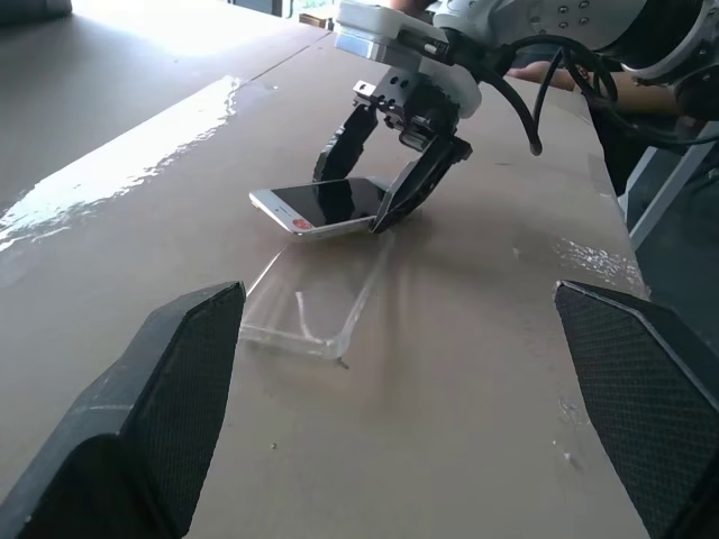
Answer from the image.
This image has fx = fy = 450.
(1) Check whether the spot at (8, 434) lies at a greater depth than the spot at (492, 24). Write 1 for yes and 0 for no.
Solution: 0
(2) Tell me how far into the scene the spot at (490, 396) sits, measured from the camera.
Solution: It's about 21.6cm away.
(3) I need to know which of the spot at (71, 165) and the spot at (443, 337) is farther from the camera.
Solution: It would be the spot at (71, 165).
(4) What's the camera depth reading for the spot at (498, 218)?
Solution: The camera is 34.1cm from the spot at (498, 218).
